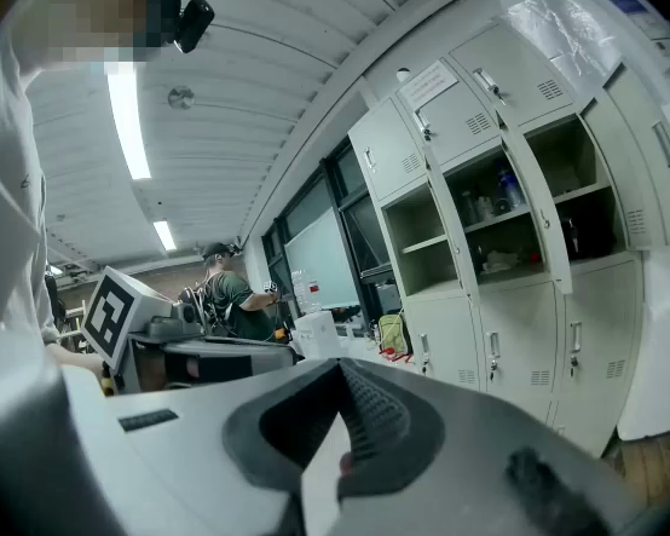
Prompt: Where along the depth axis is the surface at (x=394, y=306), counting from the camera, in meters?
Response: 1.97 meters.

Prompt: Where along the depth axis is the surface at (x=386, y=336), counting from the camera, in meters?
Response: 1.45 meters.

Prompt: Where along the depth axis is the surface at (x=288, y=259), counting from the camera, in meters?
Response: 3.35 meters.

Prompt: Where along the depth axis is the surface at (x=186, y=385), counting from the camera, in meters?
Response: 0.10 meters.

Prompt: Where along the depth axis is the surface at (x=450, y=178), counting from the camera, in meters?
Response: 0.60 meters.

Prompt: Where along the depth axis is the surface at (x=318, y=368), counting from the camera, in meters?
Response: 0.09 meters.

